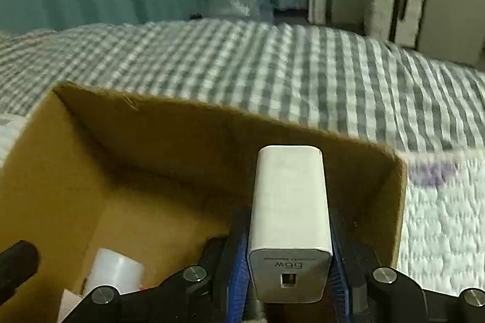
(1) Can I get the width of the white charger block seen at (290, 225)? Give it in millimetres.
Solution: 27 mm
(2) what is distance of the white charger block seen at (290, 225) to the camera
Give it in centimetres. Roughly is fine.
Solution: 10 cm
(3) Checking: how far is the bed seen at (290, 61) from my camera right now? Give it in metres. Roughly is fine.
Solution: 0.33 m
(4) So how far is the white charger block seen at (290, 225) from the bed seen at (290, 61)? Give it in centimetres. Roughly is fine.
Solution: 25 cm
